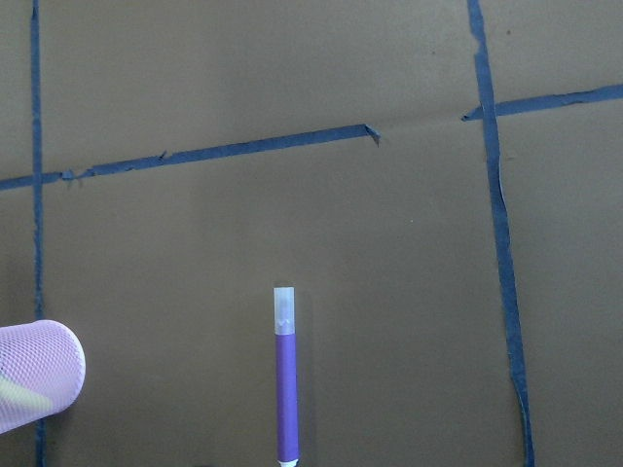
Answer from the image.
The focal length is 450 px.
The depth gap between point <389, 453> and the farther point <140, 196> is 6.5 centimeters.
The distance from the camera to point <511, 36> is 33.4 centimeters.
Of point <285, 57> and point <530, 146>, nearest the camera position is point <530, 146>.
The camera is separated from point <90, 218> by 40.3 centimeters.
